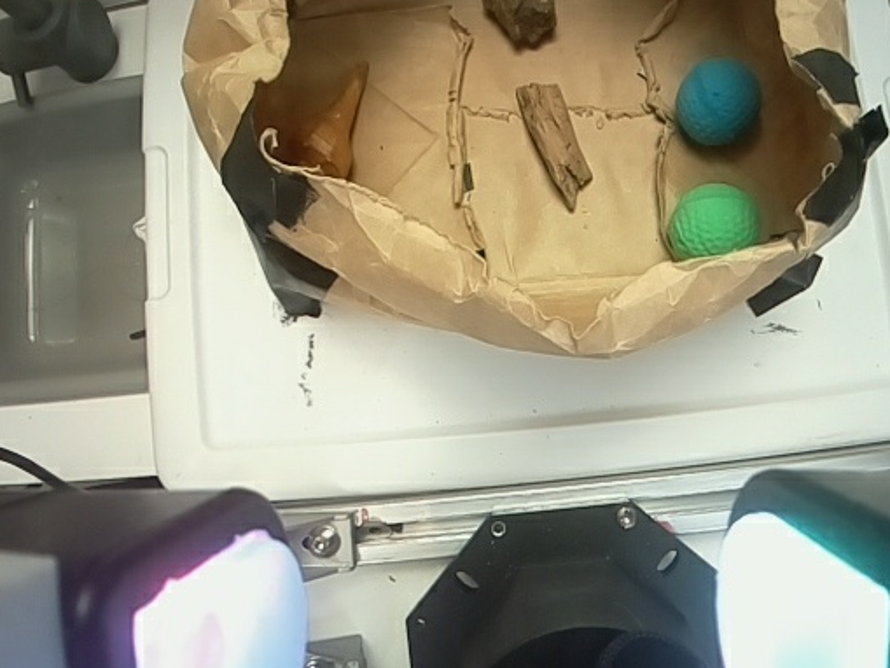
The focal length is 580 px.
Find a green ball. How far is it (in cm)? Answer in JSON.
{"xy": [714, 221], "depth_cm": 25.3}
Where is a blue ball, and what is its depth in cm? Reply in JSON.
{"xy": [717, 104], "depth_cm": 27.1}
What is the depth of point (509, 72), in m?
0.31
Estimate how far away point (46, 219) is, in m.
0.33
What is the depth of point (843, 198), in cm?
17.3
